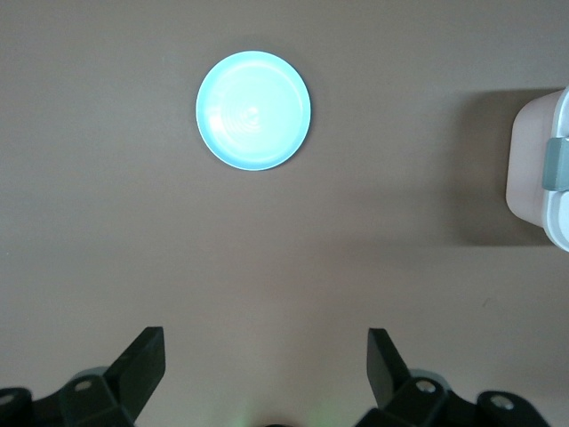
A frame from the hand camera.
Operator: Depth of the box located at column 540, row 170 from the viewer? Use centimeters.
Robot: 47.0 centimeters
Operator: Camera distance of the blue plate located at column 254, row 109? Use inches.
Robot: 22.0 inches
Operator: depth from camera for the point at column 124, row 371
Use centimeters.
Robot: 11.5 centimeters
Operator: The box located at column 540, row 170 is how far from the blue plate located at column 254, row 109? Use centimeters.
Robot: 42.5 centimeters
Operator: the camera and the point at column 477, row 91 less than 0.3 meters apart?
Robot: No
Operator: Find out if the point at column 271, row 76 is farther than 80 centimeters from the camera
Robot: No
